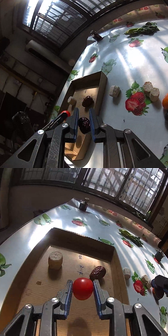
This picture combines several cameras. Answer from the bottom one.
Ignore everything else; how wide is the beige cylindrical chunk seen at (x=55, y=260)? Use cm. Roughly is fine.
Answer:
3cm
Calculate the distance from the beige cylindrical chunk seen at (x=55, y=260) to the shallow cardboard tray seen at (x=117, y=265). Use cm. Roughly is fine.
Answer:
Around 16cm, point to point.
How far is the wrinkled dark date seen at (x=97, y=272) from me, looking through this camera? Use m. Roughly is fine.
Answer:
It's roughly 0.20m from the lens.
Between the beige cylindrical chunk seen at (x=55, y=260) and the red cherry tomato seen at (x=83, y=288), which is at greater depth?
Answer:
The beige cylindrical chunk, by depth.
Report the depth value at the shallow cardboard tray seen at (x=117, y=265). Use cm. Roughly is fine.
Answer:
Estimated at 23cm.
